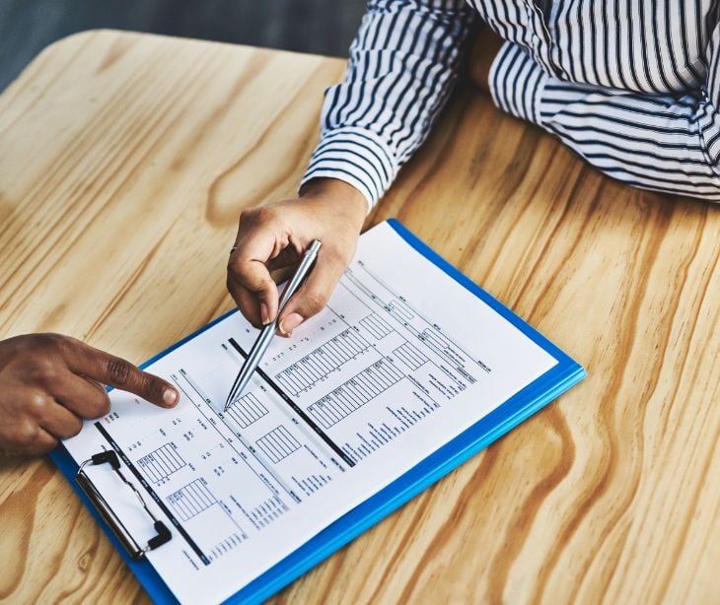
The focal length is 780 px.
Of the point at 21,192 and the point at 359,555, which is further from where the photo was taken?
the point at 21,192

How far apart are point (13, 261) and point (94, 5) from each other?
186 cm

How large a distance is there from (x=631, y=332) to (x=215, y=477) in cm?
38

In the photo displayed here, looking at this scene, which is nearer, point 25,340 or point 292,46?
point 25,340

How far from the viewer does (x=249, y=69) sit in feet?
3.39

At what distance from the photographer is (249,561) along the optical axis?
58 centimetres

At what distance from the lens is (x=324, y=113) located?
91 centimetres

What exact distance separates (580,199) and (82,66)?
0.69 meters

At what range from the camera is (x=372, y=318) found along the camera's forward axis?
74cm

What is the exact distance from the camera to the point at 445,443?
0.63 metres

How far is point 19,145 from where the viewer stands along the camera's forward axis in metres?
0.96

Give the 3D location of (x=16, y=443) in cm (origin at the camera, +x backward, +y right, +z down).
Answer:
(-65, -29, 12)

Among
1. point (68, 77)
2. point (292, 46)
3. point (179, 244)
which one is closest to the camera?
point (179, 244)

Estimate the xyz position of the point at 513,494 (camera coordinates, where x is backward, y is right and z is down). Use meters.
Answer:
(-0.61, 0.12, 0.15)

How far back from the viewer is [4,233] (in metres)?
0.87

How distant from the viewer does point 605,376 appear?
0.67 metres

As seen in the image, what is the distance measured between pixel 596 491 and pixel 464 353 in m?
0.16

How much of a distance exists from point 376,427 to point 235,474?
12 cm

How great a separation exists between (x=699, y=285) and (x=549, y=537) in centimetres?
30

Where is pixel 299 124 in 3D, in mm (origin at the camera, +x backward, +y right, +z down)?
(-962, -74, -218)

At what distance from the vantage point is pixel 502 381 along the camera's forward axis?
665 millimetres

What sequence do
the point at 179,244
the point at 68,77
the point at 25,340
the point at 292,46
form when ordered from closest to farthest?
the point at 25,340, the point at 179,244, the point at 68,77, the point at 292,46

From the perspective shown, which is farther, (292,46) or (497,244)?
(292,46)
